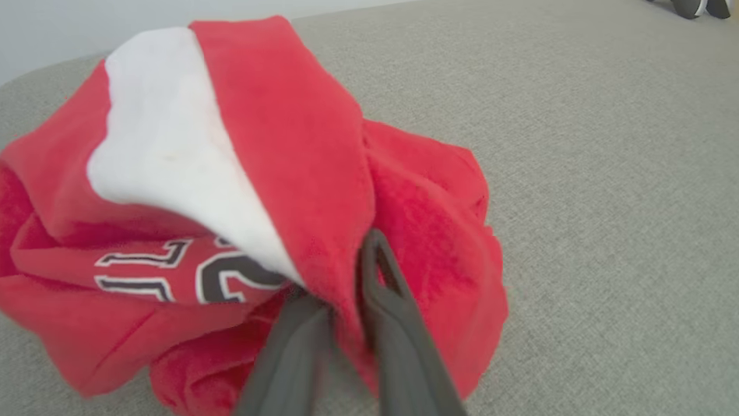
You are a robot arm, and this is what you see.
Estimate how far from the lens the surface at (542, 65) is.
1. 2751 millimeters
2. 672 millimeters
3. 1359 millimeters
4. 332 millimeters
4
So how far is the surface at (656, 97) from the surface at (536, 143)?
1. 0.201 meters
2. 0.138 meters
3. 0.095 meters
2
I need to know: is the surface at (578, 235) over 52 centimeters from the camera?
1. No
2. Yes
1
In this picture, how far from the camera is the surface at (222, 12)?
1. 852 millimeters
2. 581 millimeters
2
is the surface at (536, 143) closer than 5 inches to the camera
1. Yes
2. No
2
